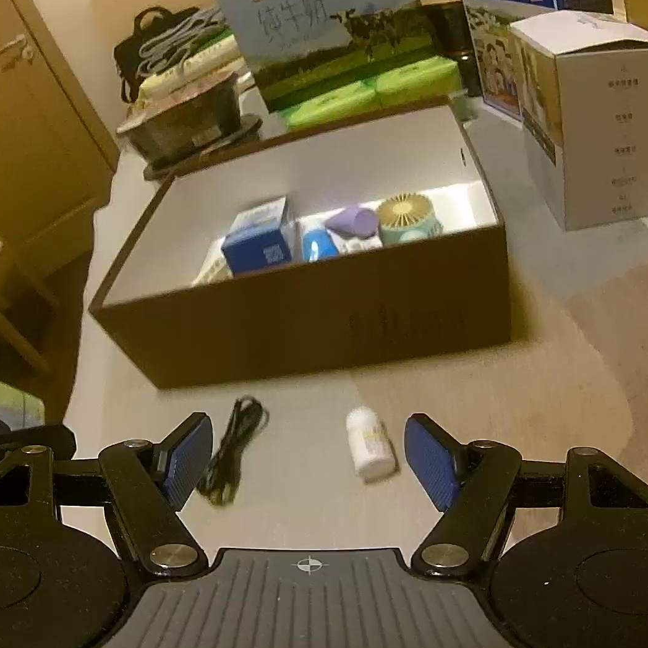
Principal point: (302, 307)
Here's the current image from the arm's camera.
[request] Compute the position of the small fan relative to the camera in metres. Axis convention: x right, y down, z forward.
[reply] 0.098, -0.097, 0.451
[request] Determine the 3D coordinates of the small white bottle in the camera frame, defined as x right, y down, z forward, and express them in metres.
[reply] 0.042, 0.088, 0.304
